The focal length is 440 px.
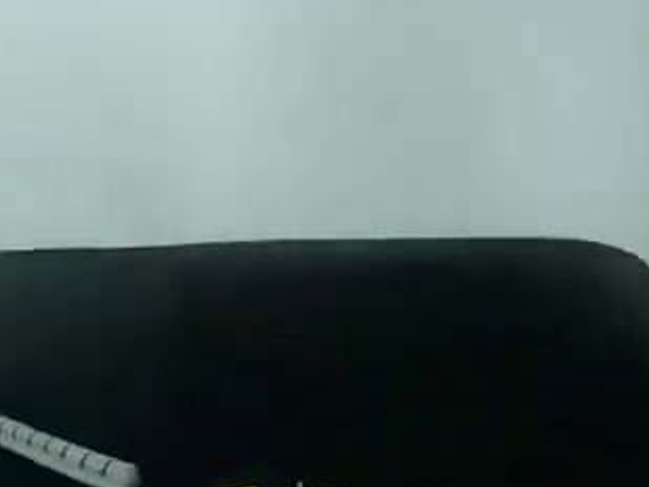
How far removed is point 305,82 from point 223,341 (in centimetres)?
25.4

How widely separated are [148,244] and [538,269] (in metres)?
0.440

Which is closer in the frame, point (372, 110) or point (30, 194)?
point (372, 110)

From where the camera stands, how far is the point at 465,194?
41.8 centimetres

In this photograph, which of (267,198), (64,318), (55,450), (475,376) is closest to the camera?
(55,450)

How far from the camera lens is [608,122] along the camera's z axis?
0.353 metres

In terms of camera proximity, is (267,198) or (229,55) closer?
(229,55)

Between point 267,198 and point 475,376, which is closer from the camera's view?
point 475,376

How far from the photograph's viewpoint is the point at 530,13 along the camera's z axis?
0.333 m

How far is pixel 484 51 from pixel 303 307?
279 millimetres

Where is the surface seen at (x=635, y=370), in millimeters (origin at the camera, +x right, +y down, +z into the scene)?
(198, 73, 220)

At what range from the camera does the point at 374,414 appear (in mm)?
224

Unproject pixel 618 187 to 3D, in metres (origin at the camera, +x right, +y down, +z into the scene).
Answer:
(0.296, -0.063, 0.373)

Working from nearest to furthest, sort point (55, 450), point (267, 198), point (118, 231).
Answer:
point (55, 450) → point (267, 198) → point (118, 231)

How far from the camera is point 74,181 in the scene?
50.8cm

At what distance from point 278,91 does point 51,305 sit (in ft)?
1.035

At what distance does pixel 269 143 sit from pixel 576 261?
12.60 inches

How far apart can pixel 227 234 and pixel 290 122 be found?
0.487 feet

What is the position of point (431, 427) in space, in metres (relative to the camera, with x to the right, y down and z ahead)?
(0.056, 0.093, 0.209)

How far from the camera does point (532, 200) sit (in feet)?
1.323

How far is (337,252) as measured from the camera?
430 mm

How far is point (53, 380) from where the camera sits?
269 millimetres

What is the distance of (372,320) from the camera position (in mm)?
311
